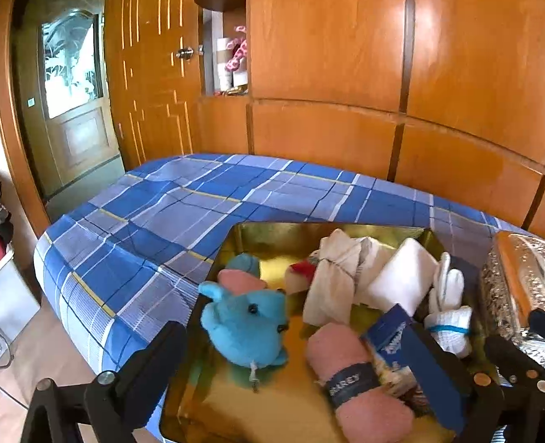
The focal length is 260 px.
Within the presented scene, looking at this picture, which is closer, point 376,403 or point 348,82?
point 376,403

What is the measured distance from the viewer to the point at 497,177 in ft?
1.33

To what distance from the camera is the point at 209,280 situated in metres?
0.26

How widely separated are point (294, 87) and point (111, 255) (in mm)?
532

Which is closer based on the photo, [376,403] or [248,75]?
[376,403]

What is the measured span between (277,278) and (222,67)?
97.0 cm

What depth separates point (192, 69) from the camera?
1095 mm

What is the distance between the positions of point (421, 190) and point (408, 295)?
15.57 inches

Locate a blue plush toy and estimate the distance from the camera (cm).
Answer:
[245, 328], 18.9 cm

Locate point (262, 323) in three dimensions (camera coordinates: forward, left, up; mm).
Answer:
(197, 9, -82)

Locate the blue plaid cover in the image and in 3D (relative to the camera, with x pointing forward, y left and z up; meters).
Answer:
(178, 223), at (0.443, 0.169, -0.001)

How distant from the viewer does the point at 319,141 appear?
0.61m

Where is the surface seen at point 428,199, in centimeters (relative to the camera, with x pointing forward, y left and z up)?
(47.8, -33.0, 5.4)

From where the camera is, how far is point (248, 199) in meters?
0.50

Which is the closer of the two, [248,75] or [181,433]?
[181,433]

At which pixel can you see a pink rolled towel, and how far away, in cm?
(358, 378), 16.9 cm

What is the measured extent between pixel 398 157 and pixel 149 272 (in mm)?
547

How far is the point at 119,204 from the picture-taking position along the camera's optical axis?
52.9 cm

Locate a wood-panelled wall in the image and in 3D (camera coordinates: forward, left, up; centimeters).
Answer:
[442, 60], at (36.1, -33.1, 34.3)

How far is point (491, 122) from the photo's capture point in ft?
1.19

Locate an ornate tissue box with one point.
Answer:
[518, 286]

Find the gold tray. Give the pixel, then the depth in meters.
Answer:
(279, 424), 0.172 meters

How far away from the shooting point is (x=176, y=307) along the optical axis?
28.6 centimetres
